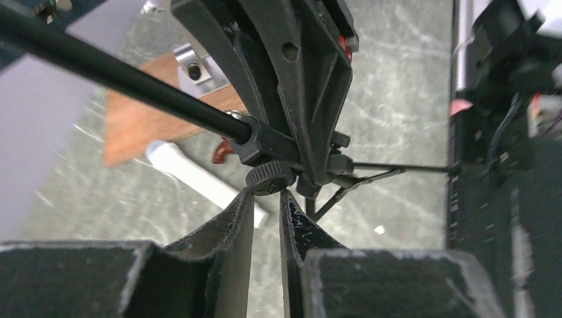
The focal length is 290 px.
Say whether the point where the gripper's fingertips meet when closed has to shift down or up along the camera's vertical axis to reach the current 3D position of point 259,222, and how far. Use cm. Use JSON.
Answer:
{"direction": "down", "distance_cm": 6.7}

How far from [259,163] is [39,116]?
24.40 inches

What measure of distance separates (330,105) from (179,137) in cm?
37.8

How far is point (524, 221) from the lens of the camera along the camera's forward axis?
31.7cm

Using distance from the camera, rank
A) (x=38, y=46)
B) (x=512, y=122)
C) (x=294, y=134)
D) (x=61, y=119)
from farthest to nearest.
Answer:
(x=61, y=119)
(x=512, y=122)
(x=294, y=134)
(x=38, y=46)

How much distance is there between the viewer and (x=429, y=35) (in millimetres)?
455

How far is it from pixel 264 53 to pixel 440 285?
157 millimetres

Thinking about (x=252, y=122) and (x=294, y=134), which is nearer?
(x=252, y=122)

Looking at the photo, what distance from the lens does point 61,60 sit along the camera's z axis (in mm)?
75

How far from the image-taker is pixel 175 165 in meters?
0.443

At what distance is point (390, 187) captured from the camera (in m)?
0.376

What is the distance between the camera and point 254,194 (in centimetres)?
14.0

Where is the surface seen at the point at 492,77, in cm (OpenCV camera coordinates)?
(22.0, -8.6, 29.4)

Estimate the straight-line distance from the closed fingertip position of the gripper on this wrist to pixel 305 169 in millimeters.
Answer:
31

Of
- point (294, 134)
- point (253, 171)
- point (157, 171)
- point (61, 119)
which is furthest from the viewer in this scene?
point (61, 119)

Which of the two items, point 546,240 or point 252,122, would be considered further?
point 546,240

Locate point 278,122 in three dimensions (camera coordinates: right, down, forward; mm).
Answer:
(-1, -23, 173)

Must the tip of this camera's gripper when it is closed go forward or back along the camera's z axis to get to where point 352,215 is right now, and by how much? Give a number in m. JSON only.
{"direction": "forward", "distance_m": 0.226}

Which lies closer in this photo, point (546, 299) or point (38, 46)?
point (38, 46)

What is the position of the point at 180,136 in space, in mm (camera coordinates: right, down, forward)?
(-173, -42, 497)

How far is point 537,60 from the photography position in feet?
0.860

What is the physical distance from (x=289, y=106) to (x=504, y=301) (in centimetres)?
32.0

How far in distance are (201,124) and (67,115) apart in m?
0.641

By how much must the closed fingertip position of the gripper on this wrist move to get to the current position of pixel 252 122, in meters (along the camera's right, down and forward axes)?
(-0.007, -0.036, -0.014)

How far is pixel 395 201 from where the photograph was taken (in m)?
0.366

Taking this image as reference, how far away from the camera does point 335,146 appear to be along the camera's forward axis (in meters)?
0.199

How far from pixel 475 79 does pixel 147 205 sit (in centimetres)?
52.4
